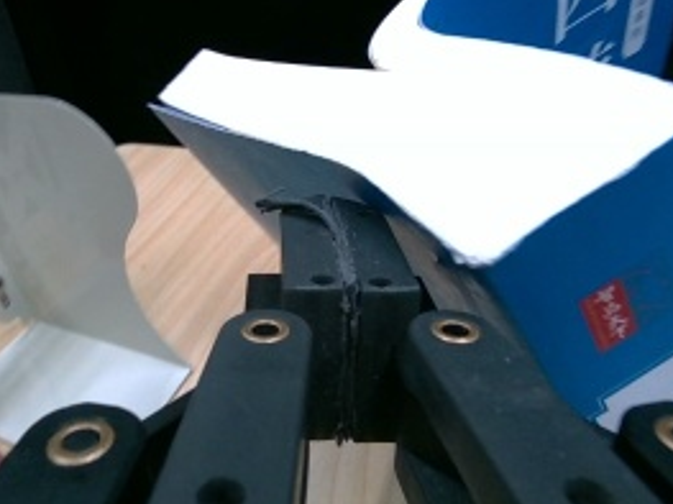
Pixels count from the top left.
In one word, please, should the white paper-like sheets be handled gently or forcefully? Gently.
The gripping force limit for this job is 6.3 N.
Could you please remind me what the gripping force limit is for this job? The gripping force limit is 6.3 N.
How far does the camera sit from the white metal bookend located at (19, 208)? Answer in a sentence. The photo places the white metal bookend located at (19, 208) at a depth of 30.6 centimetres.
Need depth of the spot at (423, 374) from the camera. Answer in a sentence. The z-distance from the camera to the spot at (423, 374) is 7.2 centimetres.
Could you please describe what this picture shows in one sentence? A black gripper is in front of a blue item with bright white, paper-like sheets, with a curved pale panel on the left and a light wood-grain surface below.
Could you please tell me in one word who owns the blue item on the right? Unknown.
